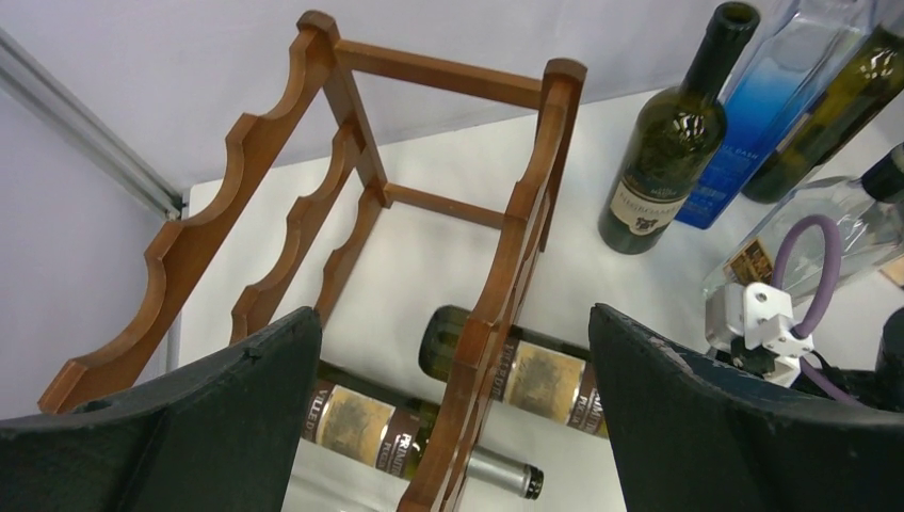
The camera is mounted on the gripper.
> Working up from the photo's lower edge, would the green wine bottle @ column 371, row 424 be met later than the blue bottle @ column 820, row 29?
no
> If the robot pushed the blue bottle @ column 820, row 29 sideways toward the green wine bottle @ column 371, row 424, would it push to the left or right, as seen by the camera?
left
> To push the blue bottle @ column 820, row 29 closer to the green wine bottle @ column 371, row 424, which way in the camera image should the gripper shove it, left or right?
left
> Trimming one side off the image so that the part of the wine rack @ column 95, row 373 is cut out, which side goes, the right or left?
left
